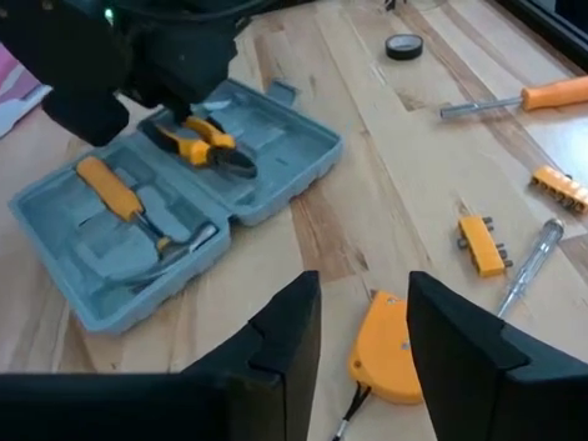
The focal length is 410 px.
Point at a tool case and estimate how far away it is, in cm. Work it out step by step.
Position in the image: (95, 249)
Edges: (51, 274), (303, 116)
Size in the image = sqrt((303 - 51)^2 + (274 - 116)^2) = 297 px
Physical size: about 25.3 cm
Depth = focal length * physical size / size in the image = 410 * 25.3 / 297 = 34.9 cm
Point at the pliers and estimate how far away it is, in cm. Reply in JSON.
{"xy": [201, 141], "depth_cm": 36.7}
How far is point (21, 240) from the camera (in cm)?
37.0
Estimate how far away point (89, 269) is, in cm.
31.3
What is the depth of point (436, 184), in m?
0.352
